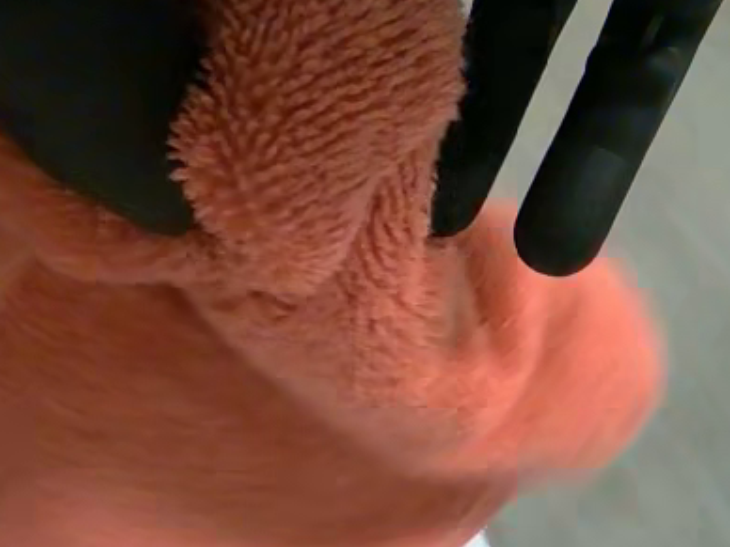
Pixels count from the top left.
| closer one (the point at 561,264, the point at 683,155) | point at 561,264 |
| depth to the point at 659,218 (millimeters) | 619 |
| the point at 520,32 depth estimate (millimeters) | 139 |
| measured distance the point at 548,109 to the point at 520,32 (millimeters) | 578 |
